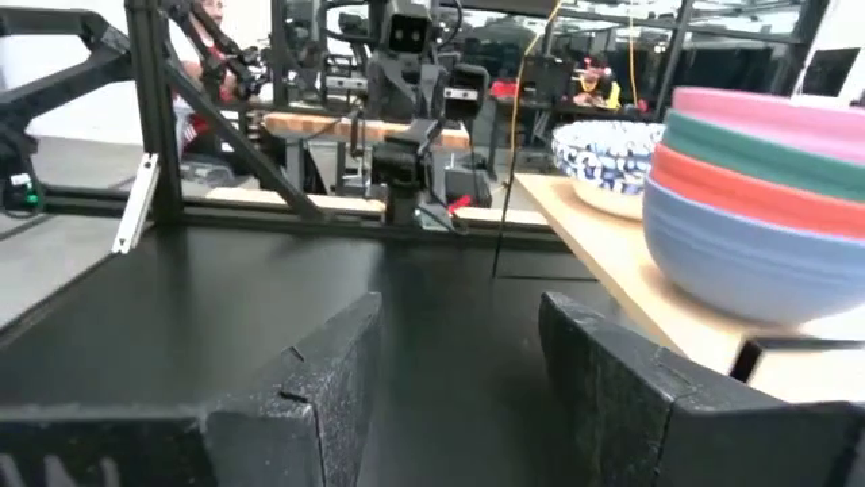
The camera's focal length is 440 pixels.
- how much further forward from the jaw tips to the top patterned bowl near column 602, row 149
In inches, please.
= 12.6
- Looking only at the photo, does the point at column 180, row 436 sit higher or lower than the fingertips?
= lower
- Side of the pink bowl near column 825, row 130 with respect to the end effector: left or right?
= right
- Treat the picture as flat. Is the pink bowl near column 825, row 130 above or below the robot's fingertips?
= above
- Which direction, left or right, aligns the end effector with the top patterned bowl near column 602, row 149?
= right
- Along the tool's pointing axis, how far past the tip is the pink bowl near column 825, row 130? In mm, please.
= 107
